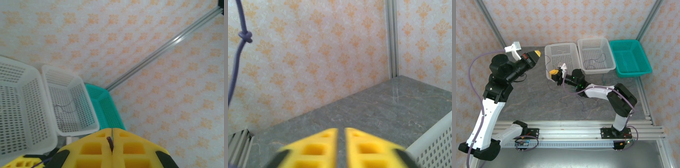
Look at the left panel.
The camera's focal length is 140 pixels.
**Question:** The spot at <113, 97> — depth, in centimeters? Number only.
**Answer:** 102.2

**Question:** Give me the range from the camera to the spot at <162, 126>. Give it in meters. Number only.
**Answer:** 0.784

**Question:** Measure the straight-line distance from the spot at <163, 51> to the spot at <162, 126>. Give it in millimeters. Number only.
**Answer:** 459

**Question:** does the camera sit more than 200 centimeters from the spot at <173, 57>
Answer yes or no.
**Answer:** No

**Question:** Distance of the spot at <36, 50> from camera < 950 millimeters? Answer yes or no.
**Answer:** Yes

